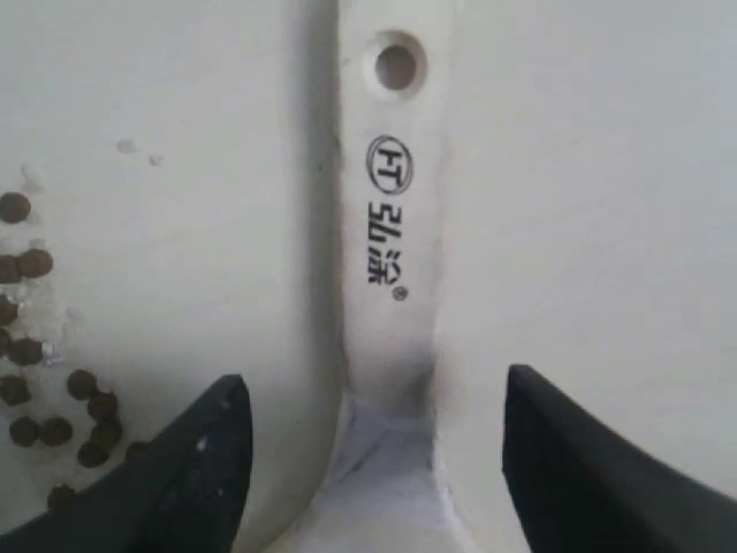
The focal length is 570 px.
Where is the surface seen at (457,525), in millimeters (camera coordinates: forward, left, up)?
(144, -23, -68)

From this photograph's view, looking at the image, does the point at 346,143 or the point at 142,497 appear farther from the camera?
the point at 346,143

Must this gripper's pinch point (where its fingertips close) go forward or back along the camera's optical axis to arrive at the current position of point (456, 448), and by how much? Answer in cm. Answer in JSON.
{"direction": "forward", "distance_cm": 2.8}

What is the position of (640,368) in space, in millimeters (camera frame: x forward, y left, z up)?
(138, -66, -27)

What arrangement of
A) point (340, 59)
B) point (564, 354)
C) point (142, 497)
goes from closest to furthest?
1. point (142, 497)
2. point (340, 59)
3. point (564, 354)

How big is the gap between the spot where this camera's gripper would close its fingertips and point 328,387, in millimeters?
31

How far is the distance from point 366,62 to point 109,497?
90 millimetres

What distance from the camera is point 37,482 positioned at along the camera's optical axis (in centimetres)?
16.6

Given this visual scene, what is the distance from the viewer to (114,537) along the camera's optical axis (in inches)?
2.58

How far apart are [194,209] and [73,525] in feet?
0.278

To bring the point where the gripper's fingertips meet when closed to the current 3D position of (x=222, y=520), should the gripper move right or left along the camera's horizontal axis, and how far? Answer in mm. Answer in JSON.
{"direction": "left", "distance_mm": 27}

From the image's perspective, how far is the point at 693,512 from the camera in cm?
6.7

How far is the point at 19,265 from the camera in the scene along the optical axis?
14.9cm

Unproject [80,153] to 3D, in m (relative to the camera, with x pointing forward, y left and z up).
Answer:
(0.140, 0.070, 0.025)

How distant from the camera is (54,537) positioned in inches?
2.59

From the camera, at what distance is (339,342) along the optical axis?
13.6 centimetres

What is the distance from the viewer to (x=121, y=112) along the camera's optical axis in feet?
0.448

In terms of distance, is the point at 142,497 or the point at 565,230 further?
the point at 565,230

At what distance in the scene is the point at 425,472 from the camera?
139 mm

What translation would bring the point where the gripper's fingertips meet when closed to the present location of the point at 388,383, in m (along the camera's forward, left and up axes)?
(0.014, -0.004, 0.003)

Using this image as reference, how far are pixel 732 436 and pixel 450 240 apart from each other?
0.277 feet

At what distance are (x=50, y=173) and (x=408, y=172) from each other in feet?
0.296

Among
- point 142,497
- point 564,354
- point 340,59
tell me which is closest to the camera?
point 142,497

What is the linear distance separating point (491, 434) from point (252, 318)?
0.224ft

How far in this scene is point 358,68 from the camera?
0.117 m

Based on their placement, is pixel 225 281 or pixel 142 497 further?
pixel 225 281

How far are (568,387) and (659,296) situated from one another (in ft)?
0.100
